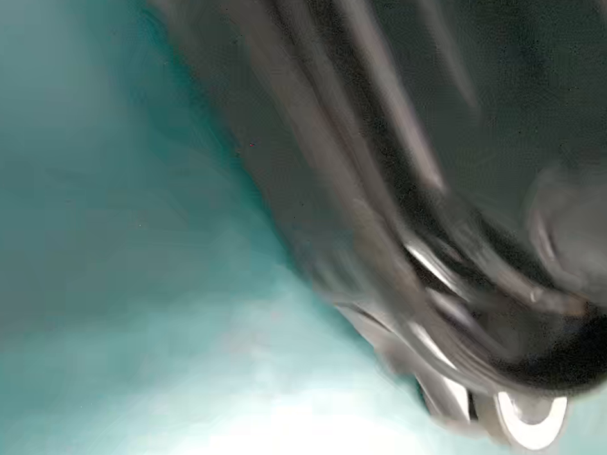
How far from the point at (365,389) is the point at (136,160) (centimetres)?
roughly 15.2 cm
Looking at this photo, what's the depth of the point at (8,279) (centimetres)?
roughly 17.6 cm
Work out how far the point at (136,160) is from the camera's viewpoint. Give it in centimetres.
roughly 20.0 cm
